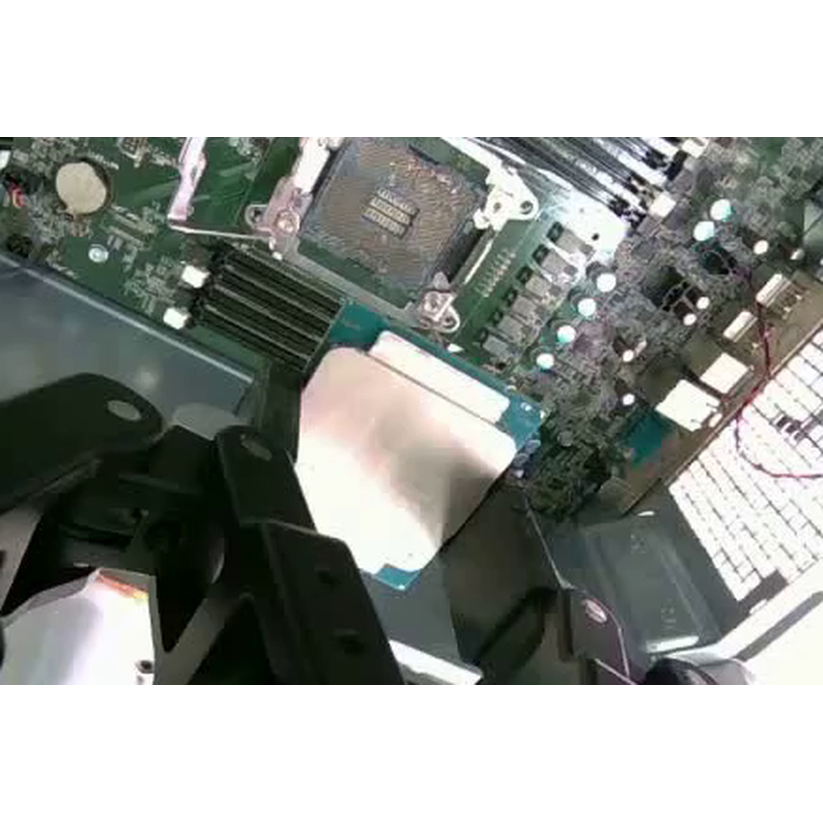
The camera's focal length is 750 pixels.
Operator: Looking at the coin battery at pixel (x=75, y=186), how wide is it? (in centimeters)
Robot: about 2 centimeters
